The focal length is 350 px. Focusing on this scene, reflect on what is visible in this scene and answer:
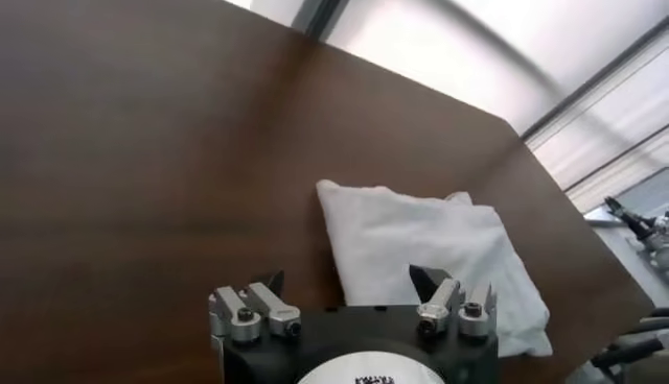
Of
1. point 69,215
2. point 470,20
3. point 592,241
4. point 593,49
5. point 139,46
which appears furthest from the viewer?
point 593,49

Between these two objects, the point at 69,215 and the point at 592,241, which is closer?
the point at 69,215

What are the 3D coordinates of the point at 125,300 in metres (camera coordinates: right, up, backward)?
(-0.129, -0.065, -0.209)

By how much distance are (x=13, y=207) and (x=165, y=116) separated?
14.2 cm

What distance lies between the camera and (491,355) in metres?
0.156

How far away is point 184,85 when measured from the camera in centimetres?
35.4

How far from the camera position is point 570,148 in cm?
184.9

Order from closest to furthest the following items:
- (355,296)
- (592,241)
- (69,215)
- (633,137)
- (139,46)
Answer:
1. (69,215)
2. (355,296)
3. (139,46)
4. (592,241)
5. (633,137)

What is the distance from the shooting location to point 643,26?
4.050ft

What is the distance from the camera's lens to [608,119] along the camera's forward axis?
1.726 meters

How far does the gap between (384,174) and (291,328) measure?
33.8cm

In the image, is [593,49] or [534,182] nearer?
[534,182]

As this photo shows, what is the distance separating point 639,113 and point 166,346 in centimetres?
237.6

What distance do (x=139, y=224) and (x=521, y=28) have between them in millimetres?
1188

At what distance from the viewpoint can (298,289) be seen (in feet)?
0.937

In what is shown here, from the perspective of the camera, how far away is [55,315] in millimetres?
185

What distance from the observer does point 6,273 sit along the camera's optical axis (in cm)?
18.4

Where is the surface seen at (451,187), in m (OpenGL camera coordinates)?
(0.186, 0.010, -0.558)

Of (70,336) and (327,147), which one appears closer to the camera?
(70,336)

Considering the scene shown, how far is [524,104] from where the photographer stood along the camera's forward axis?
1.388 meters

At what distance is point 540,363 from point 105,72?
56.6 cm

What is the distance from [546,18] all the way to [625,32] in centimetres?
44.4

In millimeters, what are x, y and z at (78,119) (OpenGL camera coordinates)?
(-199, 57, -264)
